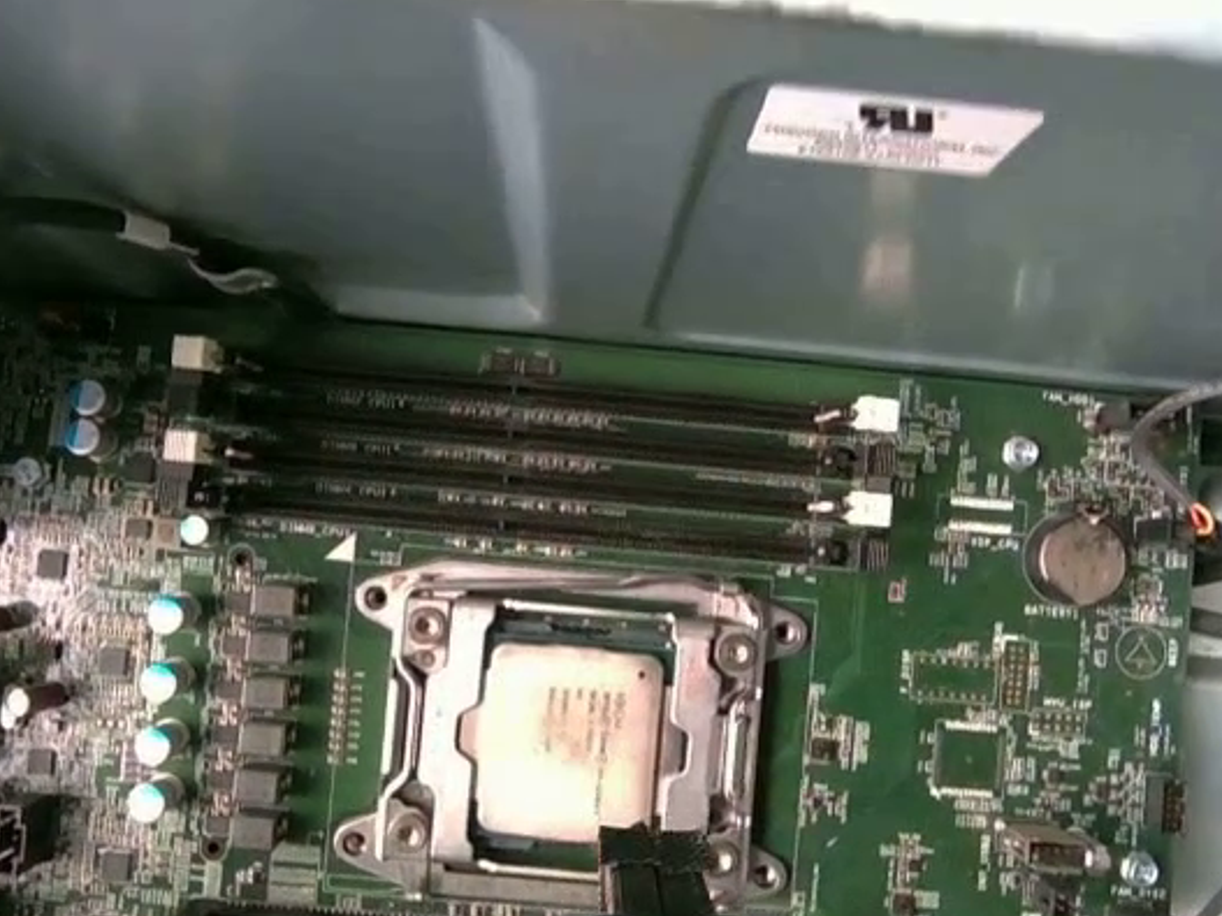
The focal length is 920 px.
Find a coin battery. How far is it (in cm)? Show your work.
Pixel: (1074, 553)
Edges: (1023, 556), (1130, 556)
Apparent size = 1130 − 1023 = 107 px
Actual size ≈ 2.4 cm
Depth = focal length × actual size ÷ apparent size = 920 × 2.4 ÷ 107 = 20.6 cm
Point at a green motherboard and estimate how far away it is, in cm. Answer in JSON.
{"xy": [970, 713], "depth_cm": 21.2}
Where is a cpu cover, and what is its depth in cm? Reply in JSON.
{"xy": [418, 722], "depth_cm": 20.4}
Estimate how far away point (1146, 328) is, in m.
0.172
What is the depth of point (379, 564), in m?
0.210
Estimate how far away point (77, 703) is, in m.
0.208
